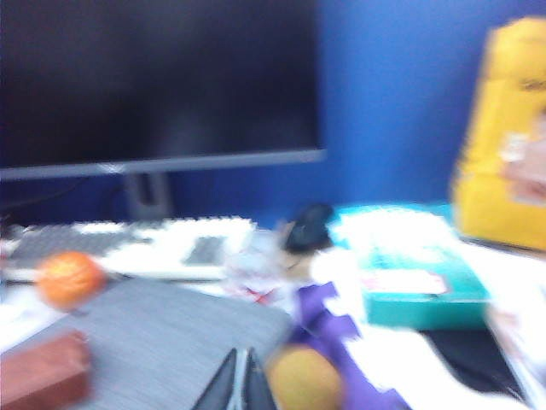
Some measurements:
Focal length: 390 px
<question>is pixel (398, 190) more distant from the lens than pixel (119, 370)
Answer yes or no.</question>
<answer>Yes</answer>
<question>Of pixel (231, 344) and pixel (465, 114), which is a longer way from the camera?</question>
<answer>pixel (465, 114)</answer>
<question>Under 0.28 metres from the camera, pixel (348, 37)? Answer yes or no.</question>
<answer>No</answer>
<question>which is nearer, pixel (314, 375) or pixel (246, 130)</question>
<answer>pixel (314, 375)</answer>
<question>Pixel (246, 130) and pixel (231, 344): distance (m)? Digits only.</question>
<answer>0.288</answer>
